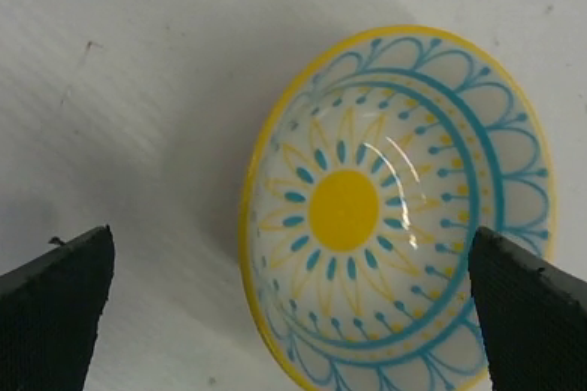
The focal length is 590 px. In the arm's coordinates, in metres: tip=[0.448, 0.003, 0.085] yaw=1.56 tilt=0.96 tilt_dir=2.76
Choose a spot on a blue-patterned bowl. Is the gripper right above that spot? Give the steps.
Blue-patterned bowl: at (402, 145)
Going straight down, the gripper lands at: (203, 249)
Offset right in the picture: about 0.072 m
Offset up in the picture: about 0.038 m
Picture right, in the arm's axes = (cos(yaw), sin(yaw)) = (cos(1.56), sin(1.56)) = (0.011, 1.000)
Picture up, in the arm's axes = (-sin(yaw), cos(yaw)) = (-1.000, 0.011)
Move = offset right * picture right + offset up * picture up = 0.072 * (0.011, 1.000) + 0.038 * (-1.000, 0.011) = (-0.037, 0.072) m
Goal = tip + move = (0.448, 0.003) + (-0.037, 0.072) = (0.411, 0.075) m
Distance to move = sqrt((-0.037)^2 + 0.072^2) = 0.081 m
Lined up (within 0.02 m)? 0.081 >= 0.02, so no
